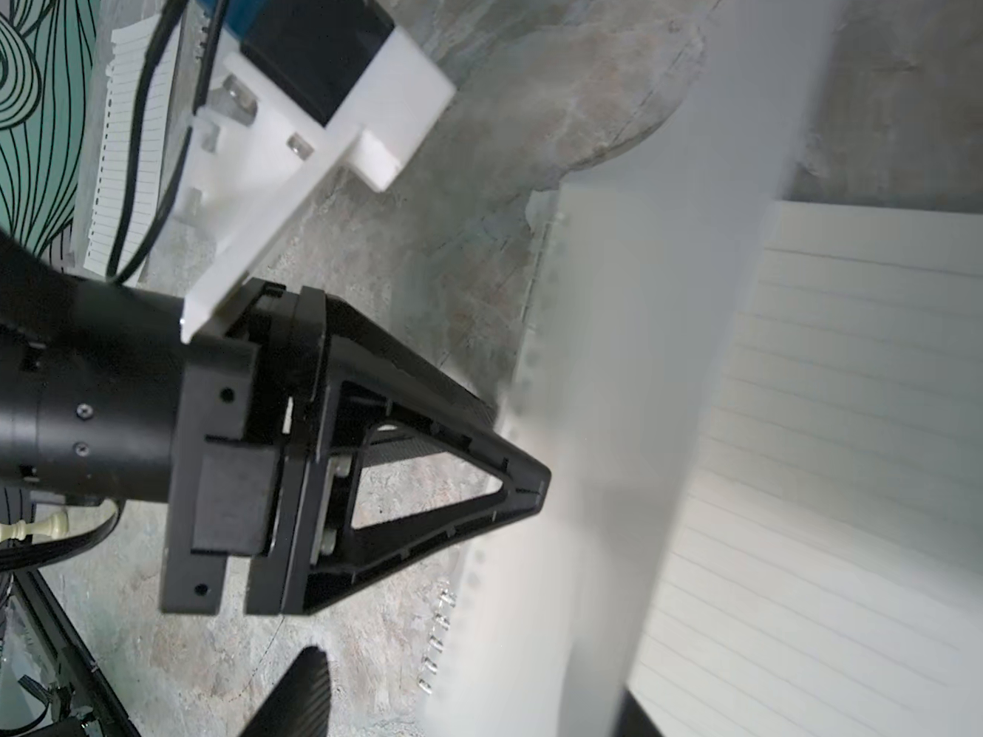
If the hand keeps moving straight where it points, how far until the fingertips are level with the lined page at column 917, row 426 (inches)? 2.1in ahead.
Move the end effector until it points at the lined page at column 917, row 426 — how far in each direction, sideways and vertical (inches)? 4.9in to the right and 0.9in up.
